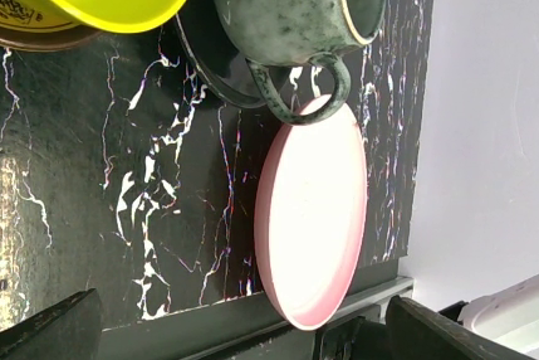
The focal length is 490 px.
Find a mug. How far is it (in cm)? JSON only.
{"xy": [299, 0], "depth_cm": 24.9}
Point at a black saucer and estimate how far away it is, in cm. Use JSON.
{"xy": [214, 56], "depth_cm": 29.6}
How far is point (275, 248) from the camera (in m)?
0.400
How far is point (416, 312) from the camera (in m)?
0.129
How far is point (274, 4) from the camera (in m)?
0.255
